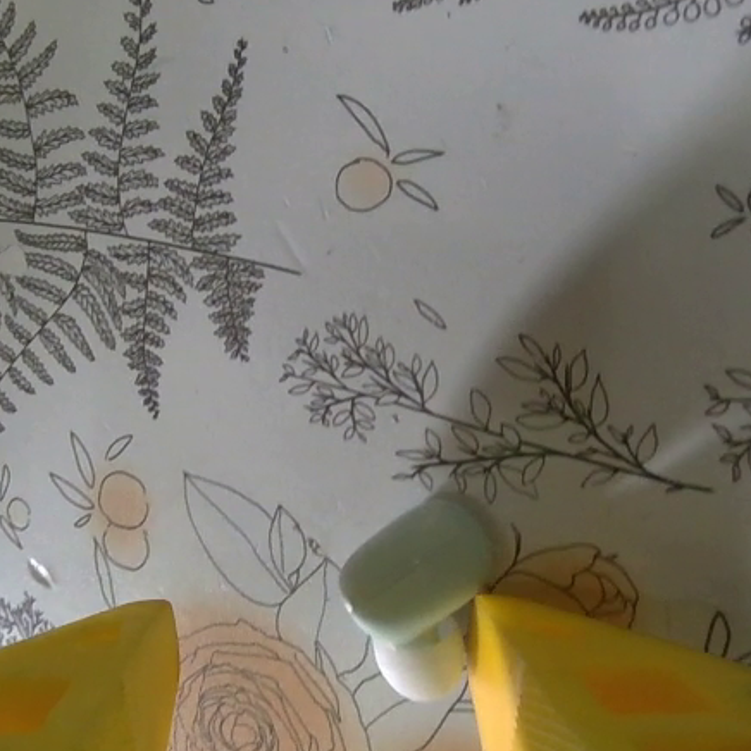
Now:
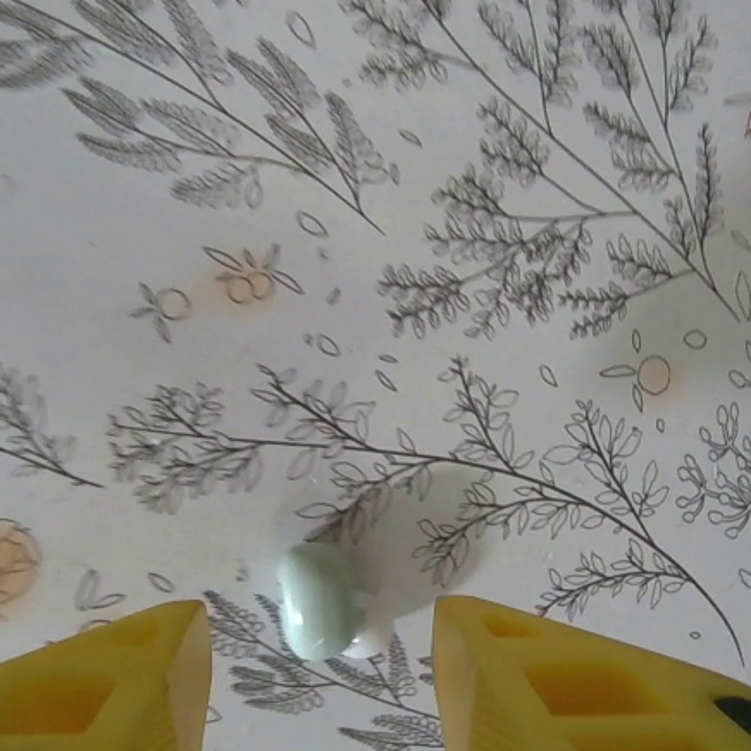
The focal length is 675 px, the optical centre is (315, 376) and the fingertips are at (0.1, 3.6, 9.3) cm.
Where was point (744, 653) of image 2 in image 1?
out of view
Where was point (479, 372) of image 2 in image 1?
out of view
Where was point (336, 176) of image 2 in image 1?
out of view
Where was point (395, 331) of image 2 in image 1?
out of view
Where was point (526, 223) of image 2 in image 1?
out of view
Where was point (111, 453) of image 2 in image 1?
[718, 441]
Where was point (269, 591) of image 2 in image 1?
out of view
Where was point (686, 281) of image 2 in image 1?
out of view
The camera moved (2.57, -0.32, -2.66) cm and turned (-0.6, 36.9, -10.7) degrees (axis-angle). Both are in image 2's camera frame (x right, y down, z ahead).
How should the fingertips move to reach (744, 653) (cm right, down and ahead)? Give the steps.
Same point in image 1: out of view, so can't triangulate
Depth ≈ 16.5 cm
Right of the camera ≈ 10.7 cm
Down from the camera ≈ 6.9 cm
From the fingertips = (right, down, depth) - fingertips = (10.7, 6.9, 16.5) - (0.1, 3.6, 9.3) = (10.6, 3.3, 7.2) cm
Between the fingers? no
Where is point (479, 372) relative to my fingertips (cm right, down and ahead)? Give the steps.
Same point in image 1: out of view, so can't triangulate
Depth ≈ 14.2 cm
Right of the camera = (x - centre x) · depth / focal length = (479 - 315) · 14.2 / 675 = 3.5 cm
Down from the camera = (y - centre y) · depth / focal length = (372 - 376) · 14.2 / 675 = -0.1 cm
From the fingertips = (right, down, depth) - fingertips = (3.5, -0.1, 14.2) - (0.1, 3.6, 9.3) = (3.4, -3.7, 4.9) cm
Between the fingers? no
